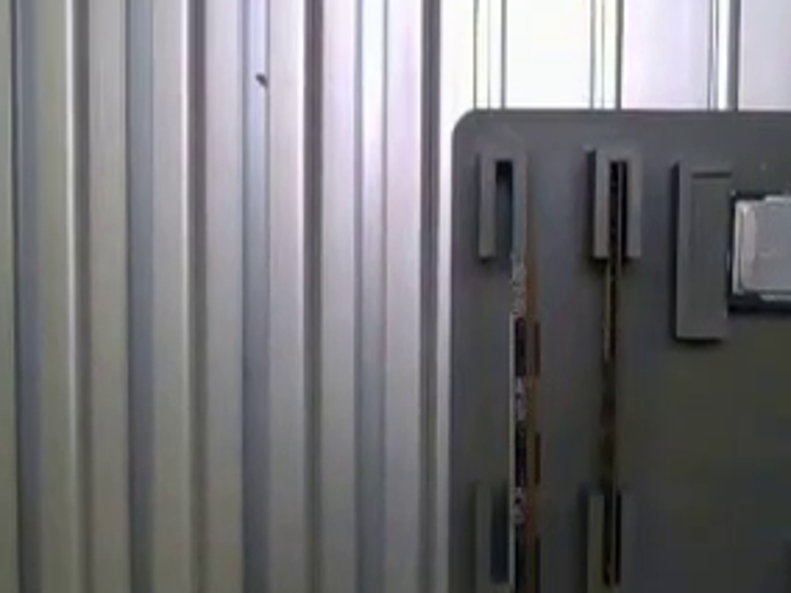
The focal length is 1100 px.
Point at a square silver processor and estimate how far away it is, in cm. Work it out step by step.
Position in the image: (786, 235)
Endpoints: (784, 196), (784, 302)
Apparent span = 302 - 196 = 106 px
Actual span: about 3.4 cm
Distance from the camera = focal length * actual span / apparent span = 1100 * 3.4 / 106 = 35.3 cm
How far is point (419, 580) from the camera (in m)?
0.378
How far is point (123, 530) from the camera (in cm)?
37.9
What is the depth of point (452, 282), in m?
0.367
